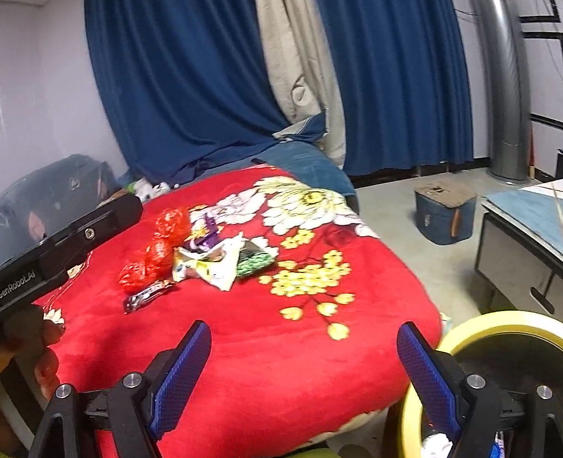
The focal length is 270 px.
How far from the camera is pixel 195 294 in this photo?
1.028 ft

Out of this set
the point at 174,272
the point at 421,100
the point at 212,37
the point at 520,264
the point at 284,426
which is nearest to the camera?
the point at 284,426

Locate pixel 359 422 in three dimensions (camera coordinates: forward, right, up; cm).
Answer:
(18.6, 6.6, -16.9)

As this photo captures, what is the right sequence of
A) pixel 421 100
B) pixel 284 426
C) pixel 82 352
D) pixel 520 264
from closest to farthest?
pixel 284 426 < pixel 82 352 < pixel 520 264 < pixel 421 100

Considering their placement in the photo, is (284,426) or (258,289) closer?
(284,426)

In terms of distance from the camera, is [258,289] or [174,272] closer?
[258,289]

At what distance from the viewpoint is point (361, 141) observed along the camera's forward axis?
178.2cm

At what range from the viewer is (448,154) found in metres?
1.822

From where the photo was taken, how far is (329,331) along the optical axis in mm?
213

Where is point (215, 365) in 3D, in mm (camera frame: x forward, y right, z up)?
(207, -60, -116)

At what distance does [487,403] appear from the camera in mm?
49

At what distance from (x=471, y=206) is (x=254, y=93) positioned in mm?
1414

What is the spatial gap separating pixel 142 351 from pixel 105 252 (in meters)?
0.376

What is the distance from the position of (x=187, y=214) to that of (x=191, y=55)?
1610 millimetres

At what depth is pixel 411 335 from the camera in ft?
0.309

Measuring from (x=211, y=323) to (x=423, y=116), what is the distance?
203.9 centimetres

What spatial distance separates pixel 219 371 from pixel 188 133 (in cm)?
166.0

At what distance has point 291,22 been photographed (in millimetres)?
1367

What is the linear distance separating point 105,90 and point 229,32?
0.910 m

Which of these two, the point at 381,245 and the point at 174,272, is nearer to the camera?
the point at 381,245

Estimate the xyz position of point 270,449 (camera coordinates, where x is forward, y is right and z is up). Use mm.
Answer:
(165, -14, -177)

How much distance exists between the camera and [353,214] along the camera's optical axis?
384 mm

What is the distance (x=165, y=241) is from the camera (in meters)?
0.349
